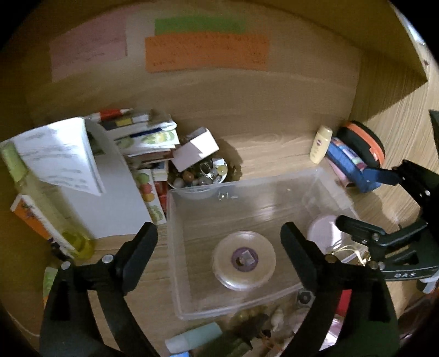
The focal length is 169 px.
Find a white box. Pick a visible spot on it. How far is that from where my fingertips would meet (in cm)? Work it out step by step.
Where the fingertips would meet: pixel (218, 222), depth ≈ 13.1 cm
White box: pixel (196, 150), depth ≈ 24.6 cm
Ahead = object depth − fingertip depth = 24.6 − 13.1 = 11.5 cm
Right of the fingertips ≈ -3.3 cm
Down from the fingertips ≈ -7.5 cm
Straight-line distance = √(ahead² + right² + down²) = √(11.5² + (-3.3)² + (-7.5)²) = 14.1 cm
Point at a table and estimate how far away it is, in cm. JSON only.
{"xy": [274, 154], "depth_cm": 39.3}
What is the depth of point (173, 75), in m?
0.225
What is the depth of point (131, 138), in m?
0.192
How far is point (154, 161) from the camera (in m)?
0.203
